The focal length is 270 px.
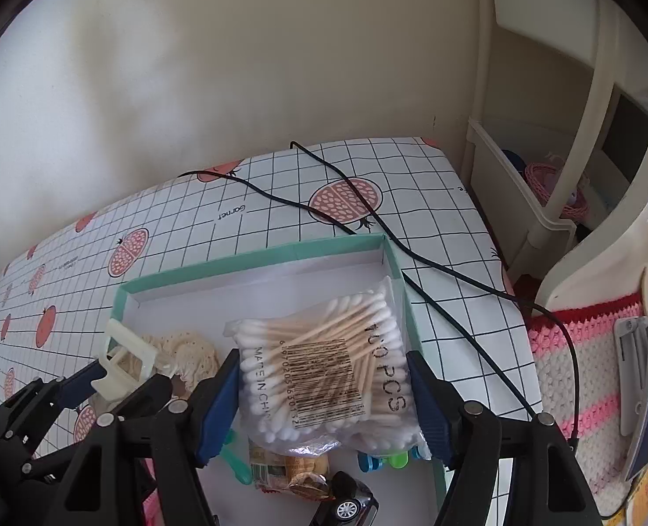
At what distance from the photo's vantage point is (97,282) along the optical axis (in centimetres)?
24.2

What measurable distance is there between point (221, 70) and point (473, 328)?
1.292ft

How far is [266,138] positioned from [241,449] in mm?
379

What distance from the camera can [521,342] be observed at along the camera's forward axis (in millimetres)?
146

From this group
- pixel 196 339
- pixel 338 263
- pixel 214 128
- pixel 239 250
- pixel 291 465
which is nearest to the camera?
pixel 291 465

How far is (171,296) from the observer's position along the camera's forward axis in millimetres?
204

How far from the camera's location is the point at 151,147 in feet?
1.127

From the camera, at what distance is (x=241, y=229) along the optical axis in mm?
244

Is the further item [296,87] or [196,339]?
[296,87]

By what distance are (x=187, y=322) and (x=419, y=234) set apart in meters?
0.199

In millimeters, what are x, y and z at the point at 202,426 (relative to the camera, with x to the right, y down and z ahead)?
(-36, 47, 63)

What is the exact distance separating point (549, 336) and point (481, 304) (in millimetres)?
64

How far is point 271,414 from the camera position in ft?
0.285

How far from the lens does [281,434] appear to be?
84mm

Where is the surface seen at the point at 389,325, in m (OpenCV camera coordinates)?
(0.028, 0.026, 0.110)

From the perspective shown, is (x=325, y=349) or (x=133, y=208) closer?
(x=325, y=349)

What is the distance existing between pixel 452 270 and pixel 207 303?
0.622ft

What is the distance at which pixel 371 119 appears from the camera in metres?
0.340

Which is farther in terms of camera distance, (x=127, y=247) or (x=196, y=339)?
(x=127, y=247)

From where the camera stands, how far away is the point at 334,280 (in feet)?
0.630

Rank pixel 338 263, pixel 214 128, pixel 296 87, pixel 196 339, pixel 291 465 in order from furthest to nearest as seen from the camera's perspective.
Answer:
pixel 214 128 → pixel 296 87 → pixel 338 263 → pixel 196 339 → pixel 291 465

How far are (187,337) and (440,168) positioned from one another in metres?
0.281

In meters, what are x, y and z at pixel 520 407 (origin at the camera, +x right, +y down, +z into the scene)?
(0.129, 0.091, 0.122)
